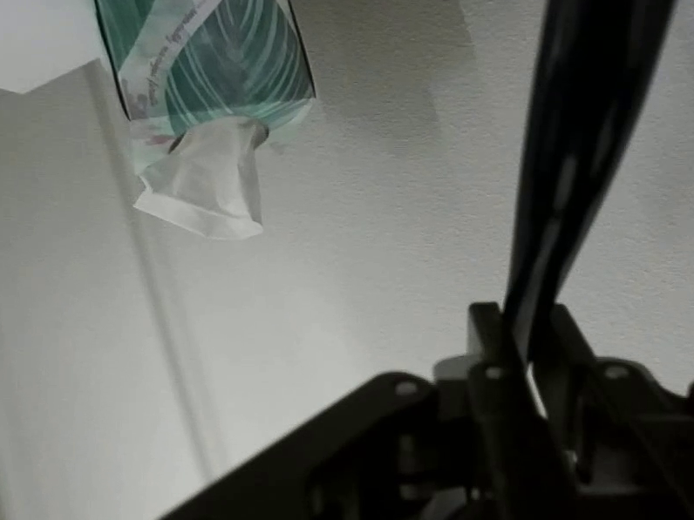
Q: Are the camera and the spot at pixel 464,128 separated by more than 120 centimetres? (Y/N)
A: N
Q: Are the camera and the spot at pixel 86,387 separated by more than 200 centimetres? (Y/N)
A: N
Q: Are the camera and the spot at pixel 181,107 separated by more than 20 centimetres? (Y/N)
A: Y
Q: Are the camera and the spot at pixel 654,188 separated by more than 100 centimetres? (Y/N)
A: N
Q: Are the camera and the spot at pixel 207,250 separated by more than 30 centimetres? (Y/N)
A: Y
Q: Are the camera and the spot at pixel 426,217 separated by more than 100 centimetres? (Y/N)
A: N
